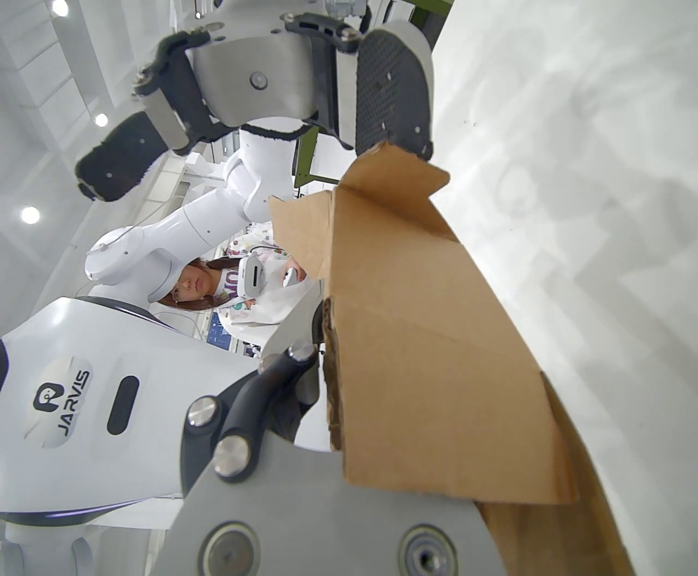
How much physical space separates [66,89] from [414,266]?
18.790 feet

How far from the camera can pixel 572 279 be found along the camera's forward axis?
7.39 inches

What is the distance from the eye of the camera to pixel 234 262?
0.963 meters

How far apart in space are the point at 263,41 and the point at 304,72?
21 millimetres

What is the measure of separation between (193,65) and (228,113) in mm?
24

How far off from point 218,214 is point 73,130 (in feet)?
17.512

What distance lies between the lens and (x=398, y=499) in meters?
0.048

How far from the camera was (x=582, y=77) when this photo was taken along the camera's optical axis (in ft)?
0.596

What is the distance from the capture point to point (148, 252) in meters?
0.448

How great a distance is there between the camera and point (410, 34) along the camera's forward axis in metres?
0.082

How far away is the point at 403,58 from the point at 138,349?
0.438m

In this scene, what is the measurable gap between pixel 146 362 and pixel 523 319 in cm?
45.7

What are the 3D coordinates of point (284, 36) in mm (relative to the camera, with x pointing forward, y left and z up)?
(108, 24, 101)

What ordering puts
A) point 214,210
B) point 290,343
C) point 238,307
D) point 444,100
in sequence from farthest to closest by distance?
point 238,307 > point 214,210 > point 444,100 > point 290,343

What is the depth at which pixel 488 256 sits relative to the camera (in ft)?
0.910

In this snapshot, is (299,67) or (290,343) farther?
(299,67)

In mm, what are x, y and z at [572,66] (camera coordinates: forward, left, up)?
(190, -190, 166)

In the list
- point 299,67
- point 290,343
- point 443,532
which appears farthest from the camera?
point 299,67

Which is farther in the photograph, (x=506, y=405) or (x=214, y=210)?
(x=214, y=210)

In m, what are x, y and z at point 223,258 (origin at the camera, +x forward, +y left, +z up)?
(0.955, 0.432, 0.046)

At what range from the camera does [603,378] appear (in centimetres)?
15.9

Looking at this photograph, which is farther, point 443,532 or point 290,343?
point 290,343

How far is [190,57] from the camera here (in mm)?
111
